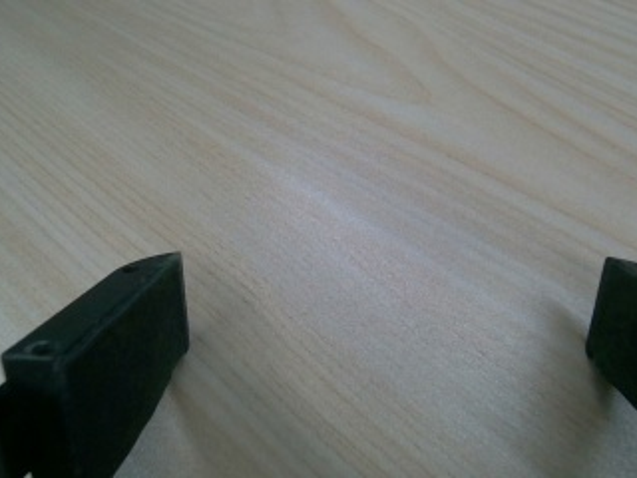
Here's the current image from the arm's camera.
Need the farther of point column 546, row 134 and point column 566, row 287 from the camera.
[1] point column 566, row 287 [2] point column 546, row 134
Answer:
2
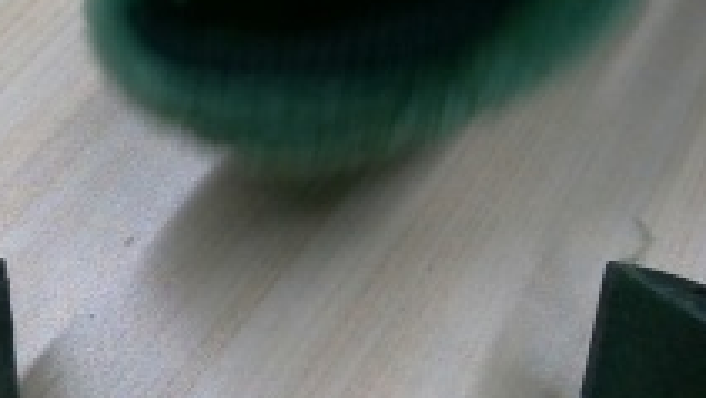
Need the farther of point column 403, row 366 and point column 235, row 75 from the camera.
[1] point column 403, row 366 [2] point column 235, row 75
Answer:
1
